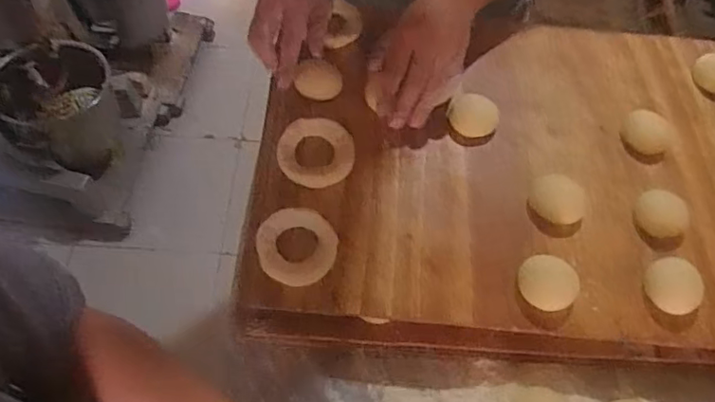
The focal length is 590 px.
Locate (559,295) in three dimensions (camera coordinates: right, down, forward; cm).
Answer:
(18.9, 8.8, 54.9)

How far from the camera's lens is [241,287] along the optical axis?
0.56 metres

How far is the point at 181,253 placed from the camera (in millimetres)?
1630

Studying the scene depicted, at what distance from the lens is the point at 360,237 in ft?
1.86

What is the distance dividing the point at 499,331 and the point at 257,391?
230mm

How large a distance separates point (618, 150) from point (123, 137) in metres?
1.40

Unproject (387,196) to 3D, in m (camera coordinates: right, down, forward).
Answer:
(0.030, -0.004, 0.585)

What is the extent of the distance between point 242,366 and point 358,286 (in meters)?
0.13

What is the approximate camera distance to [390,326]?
1.812ft

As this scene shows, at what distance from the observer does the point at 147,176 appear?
1.69 m

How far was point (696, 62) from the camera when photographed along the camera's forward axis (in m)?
0.73

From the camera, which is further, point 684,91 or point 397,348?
point 684,91

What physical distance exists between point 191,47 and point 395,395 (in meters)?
1.63

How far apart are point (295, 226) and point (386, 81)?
0.20 m

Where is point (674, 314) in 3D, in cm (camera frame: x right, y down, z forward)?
(30.4, 10.9, 56.2)

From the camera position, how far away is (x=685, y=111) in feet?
2.34

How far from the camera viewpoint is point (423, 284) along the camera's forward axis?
22.36 inches

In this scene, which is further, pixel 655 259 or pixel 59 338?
pixel 655 259

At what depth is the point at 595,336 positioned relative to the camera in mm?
550

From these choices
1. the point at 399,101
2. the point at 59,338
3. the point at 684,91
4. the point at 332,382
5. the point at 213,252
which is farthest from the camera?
the point at 213,252

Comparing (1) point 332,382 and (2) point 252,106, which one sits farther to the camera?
(2) point 252,106

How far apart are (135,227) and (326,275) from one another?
1.21m

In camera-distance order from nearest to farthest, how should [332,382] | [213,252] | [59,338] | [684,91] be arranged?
[59,338] < [332,382] < [684,91] < [213,252]
